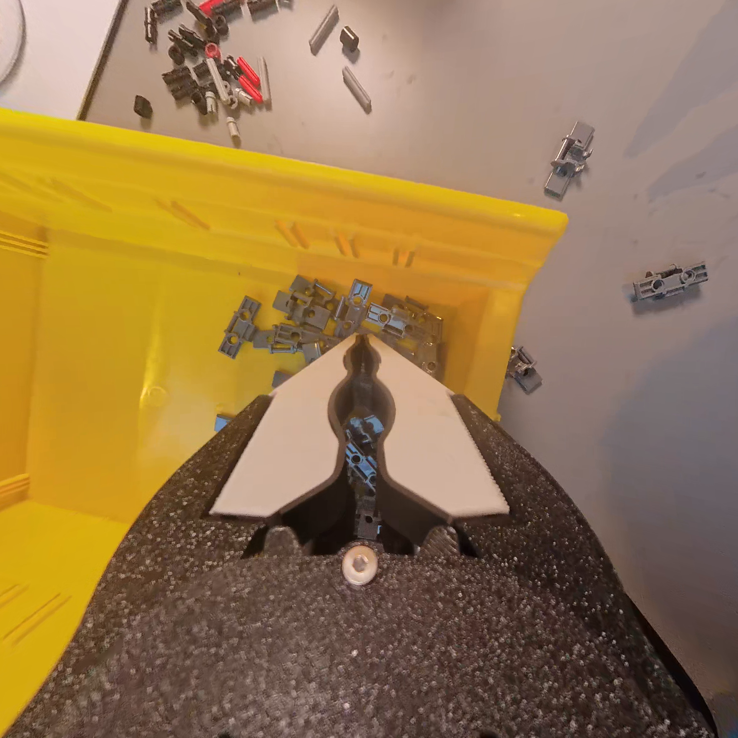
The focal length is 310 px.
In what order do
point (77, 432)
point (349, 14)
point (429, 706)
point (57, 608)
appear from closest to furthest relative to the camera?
1. point (429, 706)
2. point (57, 608)
3. point (349, 14)
4. point (77, 432)

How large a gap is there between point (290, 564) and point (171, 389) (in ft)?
0.613

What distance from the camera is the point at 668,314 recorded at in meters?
0.182

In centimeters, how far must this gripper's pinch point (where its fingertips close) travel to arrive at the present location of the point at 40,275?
21.4

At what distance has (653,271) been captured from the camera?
0.180 m

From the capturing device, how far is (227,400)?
198 mm

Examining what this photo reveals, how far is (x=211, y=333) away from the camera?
0.637ft

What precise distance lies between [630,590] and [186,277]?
34.4 cm

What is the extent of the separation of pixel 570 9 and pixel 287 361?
25.2 cm

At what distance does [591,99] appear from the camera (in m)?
0.173

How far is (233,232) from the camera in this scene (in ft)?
0.463

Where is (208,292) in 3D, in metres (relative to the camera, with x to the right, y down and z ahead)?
(-0.099, -0.047, 0.192)

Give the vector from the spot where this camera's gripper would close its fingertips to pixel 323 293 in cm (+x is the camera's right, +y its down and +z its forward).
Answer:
(-2.7, -3.0, 3.1)

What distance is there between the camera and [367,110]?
7.11 inches

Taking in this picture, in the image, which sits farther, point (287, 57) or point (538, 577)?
point (287, 57)

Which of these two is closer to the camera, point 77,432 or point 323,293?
point 323,293

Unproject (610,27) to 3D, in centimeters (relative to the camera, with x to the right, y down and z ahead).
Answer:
(13.2, -18.7, 16.9)

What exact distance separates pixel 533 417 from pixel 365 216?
158mm

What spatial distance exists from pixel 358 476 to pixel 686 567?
0.214 meters

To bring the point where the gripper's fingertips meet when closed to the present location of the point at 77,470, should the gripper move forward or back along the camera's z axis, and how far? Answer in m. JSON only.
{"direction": "forward", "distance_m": 0.055}

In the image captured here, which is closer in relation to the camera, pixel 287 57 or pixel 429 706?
pixel 429 706

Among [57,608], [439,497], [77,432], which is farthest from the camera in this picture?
[77,432]

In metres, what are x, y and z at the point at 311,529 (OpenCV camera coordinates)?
(-0.013, 0.036, 0.070)

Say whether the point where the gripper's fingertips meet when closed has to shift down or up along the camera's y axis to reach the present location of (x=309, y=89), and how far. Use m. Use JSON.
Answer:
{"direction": "up", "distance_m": 0.149}

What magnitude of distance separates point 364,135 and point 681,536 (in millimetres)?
312

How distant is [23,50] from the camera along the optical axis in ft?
0.597

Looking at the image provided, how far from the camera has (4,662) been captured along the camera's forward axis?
0.128 m
